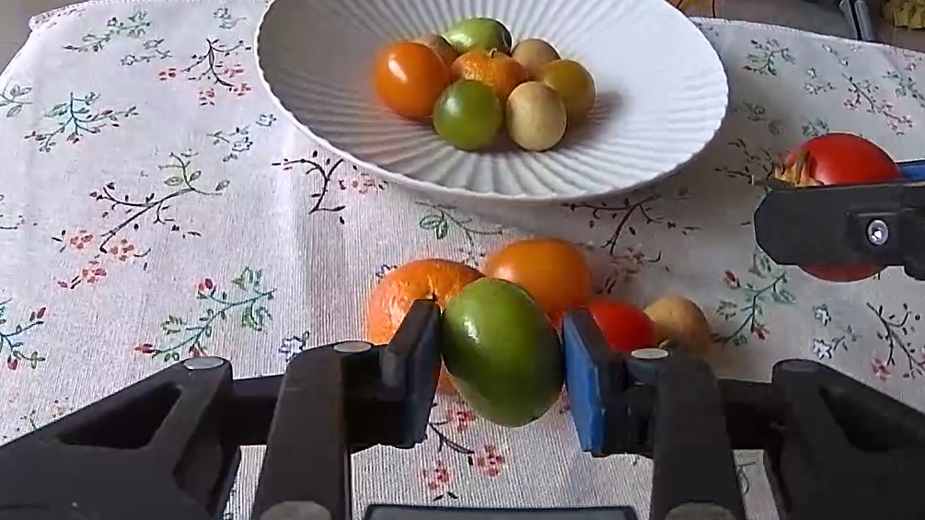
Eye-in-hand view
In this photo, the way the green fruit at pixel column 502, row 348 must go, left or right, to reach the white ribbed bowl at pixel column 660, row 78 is right.
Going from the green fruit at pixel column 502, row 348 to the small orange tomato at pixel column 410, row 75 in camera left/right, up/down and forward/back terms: 3.7 cm to the left, 7.4 cm up and 13.7 cm forward.
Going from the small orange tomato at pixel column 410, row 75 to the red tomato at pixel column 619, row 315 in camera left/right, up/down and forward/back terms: 7.2 cm to the right, 8.1 cm down and 7.6 cm back.
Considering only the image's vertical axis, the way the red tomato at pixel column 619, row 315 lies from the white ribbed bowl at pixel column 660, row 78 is down.
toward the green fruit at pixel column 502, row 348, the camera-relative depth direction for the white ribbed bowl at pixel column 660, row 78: closer
